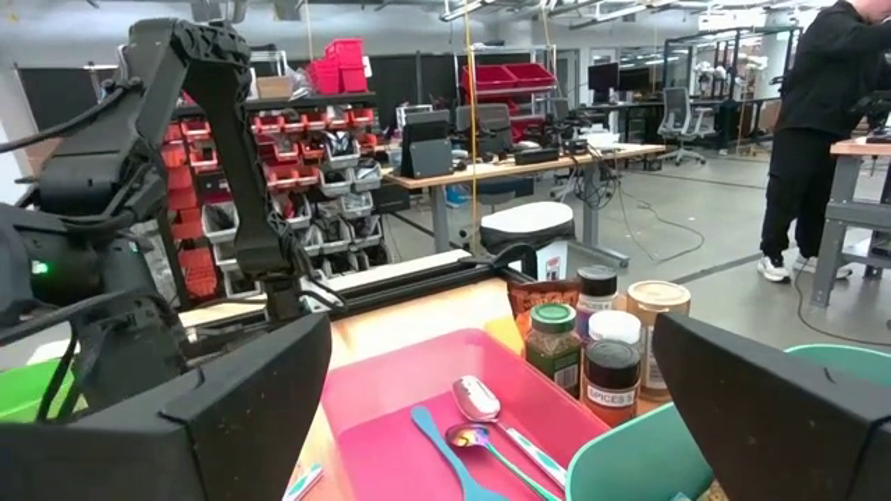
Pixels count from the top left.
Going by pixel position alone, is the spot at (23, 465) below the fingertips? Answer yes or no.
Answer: yes
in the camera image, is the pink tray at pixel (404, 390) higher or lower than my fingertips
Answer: lower
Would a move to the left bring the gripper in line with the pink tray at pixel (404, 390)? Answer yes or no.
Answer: yes
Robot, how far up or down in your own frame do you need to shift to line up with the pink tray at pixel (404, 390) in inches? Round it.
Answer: 10 inches down
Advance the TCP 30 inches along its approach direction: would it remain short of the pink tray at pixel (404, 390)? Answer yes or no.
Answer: no
